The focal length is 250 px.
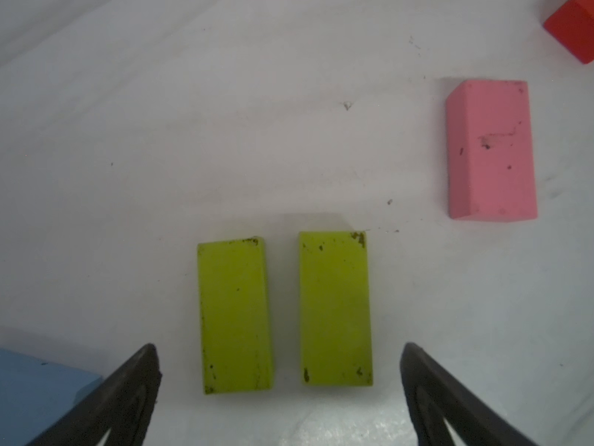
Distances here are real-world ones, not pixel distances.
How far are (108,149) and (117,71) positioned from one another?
0.143 ft

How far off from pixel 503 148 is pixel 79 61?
22.6 centimetres

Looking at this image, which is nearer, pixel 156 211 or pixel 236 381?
pixel 236 381

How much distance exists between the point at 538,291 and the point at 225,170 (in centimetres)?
16.2

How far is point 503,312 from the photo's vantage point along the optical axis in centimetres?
12.5

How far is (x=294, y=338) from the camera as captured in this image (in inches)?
4.87

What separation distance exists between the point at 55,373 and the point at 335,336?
130 mm

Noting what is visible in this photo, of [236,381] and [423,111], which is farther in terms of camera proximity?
[423,111]

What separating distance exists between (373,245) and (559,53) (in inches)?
5.40

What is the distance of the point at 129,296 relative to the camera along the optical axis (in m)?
0.123

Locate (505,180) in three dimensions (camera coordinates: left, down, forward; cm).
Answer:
(-9.1, -1.8, 11.6)

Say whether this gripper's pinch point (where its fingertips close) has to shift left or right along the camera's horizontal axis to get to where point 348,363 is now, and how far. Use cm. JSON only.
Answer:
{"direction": "right", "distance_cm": 2.9}

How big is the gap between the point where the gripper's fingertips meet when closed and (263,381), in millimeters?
20

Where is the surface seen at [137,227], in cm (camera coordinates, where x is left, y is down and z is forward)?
(8.4, 0.2, 12.6)

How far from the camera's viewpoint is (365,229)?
0.128m

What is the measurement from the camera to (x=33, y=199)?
12.6 cm

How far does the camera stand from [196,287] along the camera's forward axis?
0.406 feet

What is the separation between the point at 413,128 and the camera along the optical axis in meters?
0.133

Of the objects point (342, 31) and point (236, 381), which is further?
point (342, 31)

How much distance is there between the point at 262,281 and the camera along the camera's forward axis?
11.1 cm

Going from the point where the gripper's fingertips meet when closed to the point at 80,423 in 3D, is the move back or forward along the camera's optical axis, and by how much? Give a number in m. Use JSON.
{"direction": "back", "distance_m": 0.036}

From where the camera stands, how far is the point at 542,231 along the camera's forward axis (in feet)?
0.424

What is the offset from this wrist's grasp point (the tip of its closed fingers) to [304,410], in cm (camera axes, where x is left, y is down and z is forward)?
(-1.0, 3.4, 2.5)

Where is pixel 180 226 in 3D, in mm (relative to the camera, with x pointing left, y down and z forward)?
(61, 2, 126)

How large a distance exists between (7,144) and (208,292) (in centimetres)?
14.4
